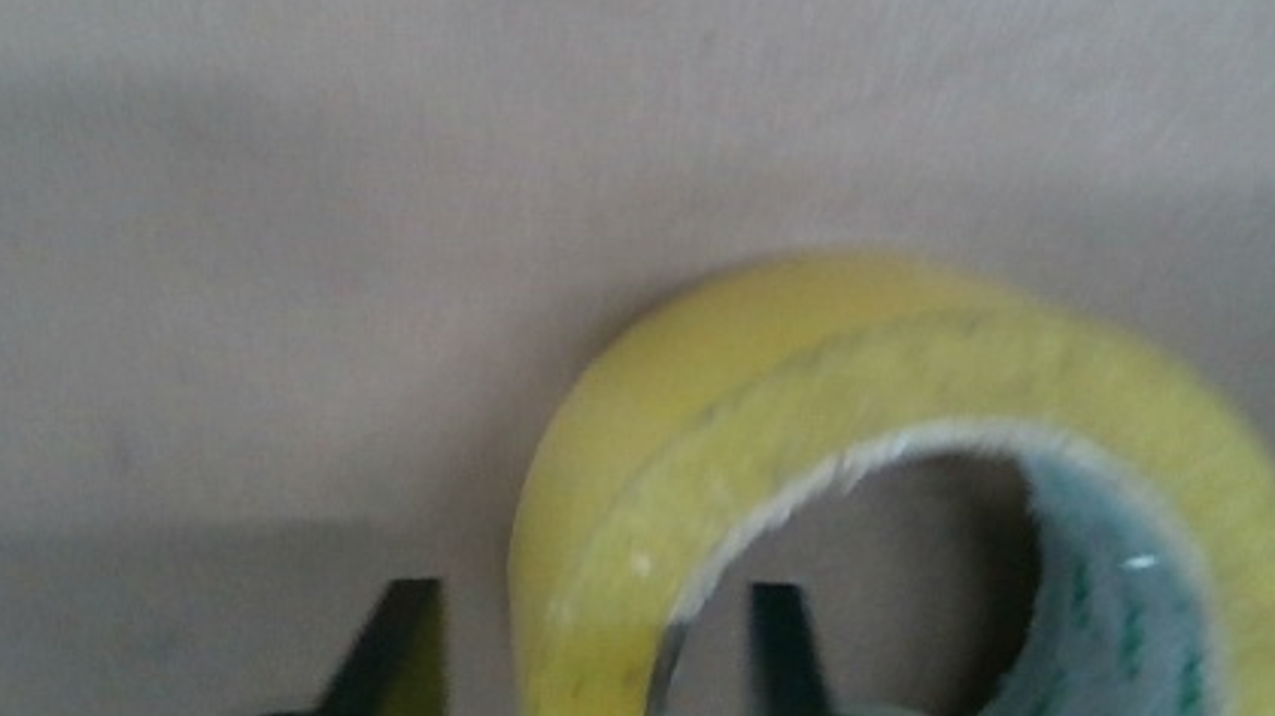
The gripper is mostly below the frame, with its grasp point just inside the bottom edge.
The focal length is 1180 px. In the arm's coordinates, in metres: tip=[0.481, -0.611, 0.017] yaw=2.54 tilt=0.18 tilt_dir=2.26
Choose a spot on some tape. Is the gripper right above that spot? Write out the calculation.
Tape: at (787, 380)
Spot straight below the gripper: (591, 694)
Offset right in the image ≈ 0.023 m
Offset up in the image ≈ 0.048 m
Image right, in the arm's axes = (cos(yaw), sin(yaw)) = (cos(2.54), sin(2.54)) = (-0.824, 0.566)
Image up, in the arm's axes = (-sin(yaw), cos(yaw)) = (-0.566, -0.824)
Move = offset right * image right + offset up * image up = 0.023 * (-0.824, 0.566) + 0.048 * (-0.566, -0.824) = (-0.046, -0.027) m
Target = tip + move = (0.481, -0.611) + (-0.046, -0.027) = (0.435, -0.638) m
Distance to move = sqrt((-0.046)^2 + (-0.027)^2) = 0.053 m
Lined up (within 0.02 m)? 0.053 >= 0.02, so no
